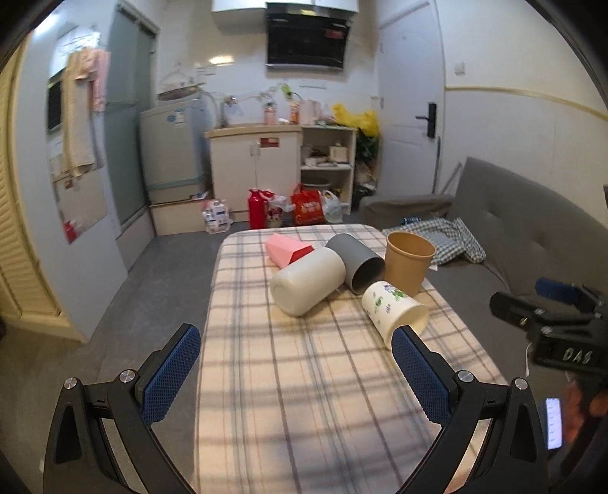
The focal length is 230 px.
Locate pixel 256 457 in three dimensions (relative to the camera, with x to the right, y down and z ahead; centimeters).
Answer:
(-3.8, 18.9, 16.2)

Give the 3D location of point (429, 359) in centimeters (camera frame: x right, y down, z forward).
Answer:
(5.1, 3.8, 7.3)

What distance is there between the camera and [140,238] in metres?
1.515

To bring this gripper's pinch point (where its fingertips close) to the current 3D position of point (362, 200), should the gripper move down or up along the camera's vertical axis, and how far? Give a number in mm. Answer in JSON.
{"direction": "up", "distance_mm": 329}

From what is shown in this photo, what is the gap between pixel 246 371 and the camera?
0.253 m

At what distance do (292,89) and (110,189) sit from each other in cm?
175.6

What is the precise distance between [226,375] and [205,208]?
168.7 cm

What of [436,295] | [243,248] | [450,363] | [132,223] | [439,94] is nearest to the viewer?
[450,363]

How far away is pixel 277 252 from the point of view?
16.18 inches

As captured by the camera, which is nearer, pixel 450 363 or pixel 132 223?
pixel 450 363

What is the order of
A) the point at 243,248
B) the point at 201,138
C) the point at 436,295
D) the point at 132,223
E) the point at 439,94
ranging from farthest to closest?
the point at 201,138 → the point at 132,223 → the point at 439,94 → the point at 243,248 → the point at 436,295

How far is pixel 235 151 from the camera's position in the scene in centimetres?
165.2

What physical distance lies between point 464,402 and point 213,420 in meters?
0.237

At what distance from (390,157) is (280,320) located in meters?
2.007

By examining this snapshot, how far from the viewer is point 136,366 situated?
72.5 cm

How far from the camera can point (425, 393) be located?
67 mm

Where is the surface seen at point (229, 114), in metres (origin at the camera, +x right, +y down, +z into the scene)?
(-0.618, -1.353, 1.800)

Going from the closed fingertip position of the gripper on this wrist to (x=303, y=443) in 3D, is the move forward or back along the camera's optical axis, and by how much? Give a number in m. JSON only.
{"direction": "forward", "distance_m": 0.048}

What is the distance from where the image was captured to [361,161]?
6.636ft

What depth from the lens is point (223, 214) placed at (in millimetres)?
1746

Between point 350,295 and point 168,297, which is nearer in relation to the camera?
point 350,295

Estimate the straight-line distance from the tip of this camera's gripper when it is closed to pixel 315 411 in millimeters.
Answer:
151

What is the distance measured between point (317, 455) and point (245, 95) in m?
2.372

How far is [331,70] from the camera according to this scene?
5.547 ft

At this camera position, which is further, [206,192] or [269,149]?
[206,192]

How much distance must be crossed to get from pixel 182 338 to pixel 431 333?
335mm

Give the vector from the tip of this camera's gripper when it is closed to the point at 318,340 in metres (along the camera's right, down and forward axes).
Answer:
(0.031, 0.072, 0.168)
